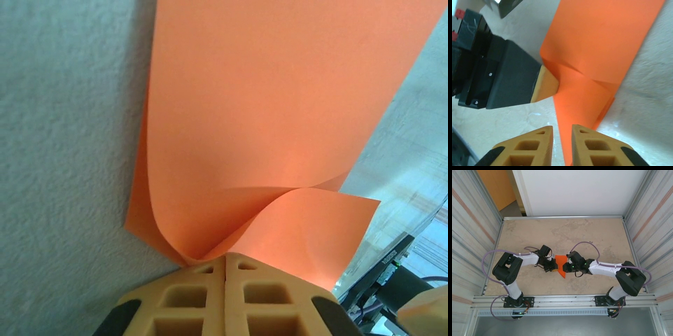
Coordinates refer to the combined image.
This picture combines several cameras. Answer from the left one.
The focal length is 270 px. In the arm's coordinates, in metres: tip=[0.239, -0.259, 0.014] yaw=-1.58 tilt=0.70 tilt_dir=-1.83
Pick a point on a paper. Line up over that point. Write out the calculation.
Paper: at (280, 105)
Where the gripper would land: (221, 263)
Gap right in the image ≈ 0.019 m
Gap up in the image ≈ 0.053 m
Image right, in the arm's axes = (cos(yaw), sin(yaw)) = (cos(-1.58), sin(-1.58)) = (-0.009, -1.000)
Image up, in the arm's axes = (-sin(yaw), cos(yaw)) = (1.000, -0.009)
Move = gap right × image right + gap up × image up = 0.019 × (-0.009, -1.000) + 0.053 × (1.000, -0.009) = (0.053, -0.019) m
Target = tip + move = (0.239, -0.259) + (0.053, -0.019) = (0.292, -0.278) m
Length of the move = √(0.053² + (-0.019)²) = 0.056 m
Lined up before the move (within 0.02 m)? 0.056 ≥ 0.02, so no
